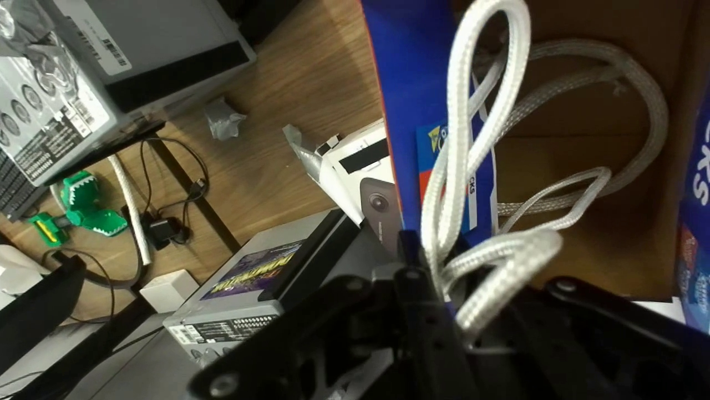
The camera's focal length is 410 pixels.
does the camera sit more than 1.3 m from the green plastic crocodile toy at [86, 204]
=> No.
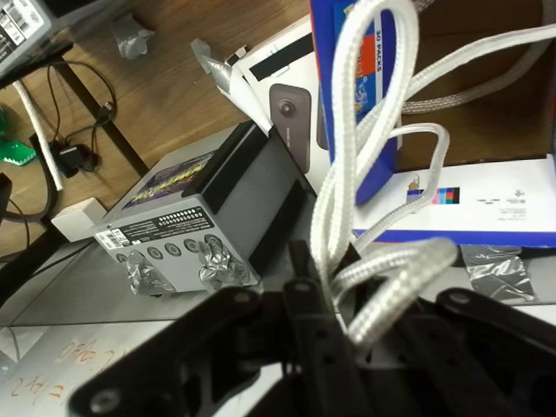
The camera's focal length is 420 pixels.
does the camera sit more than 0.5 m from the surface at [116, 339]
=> Yes.
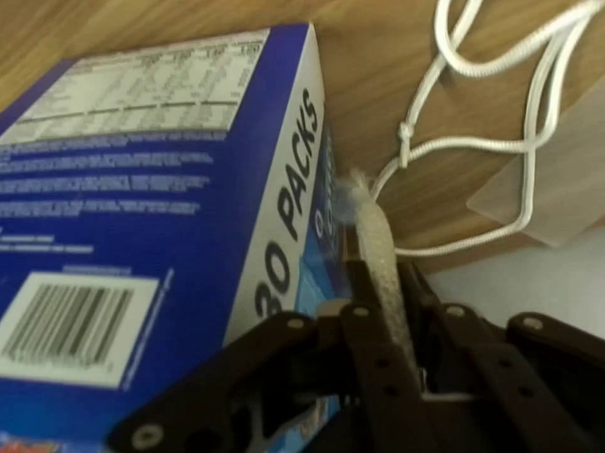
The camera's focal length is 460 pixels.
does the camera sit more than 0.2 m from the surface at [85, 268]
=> No.
